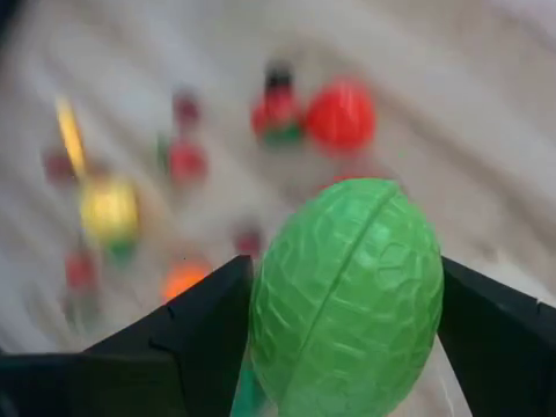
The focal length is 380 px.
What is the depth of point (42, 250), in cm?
41.4
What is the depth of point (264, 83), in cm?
31.3
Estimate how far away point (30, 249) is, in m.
0.419
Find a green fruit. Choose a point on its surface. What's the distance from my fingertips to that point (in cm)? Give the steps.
Where the fingertips would meet: pixel (349, 272), depth ≈ 10.9 cm
Green fruit: pixel (350, 284), depth ≈ 7.9 cm
Forward = object depth - fingertip depth = 7.9 - 10.9 = -3.0 cm
Right of the fingertips ≈ -0.3 cm
Down from the fingertips ≈ -0.3 cm
Straight-line distance = √(forward² + right² + down²) = √((-3.0)² + (-0.3)² + (-0.3)²) = 3.0 cm
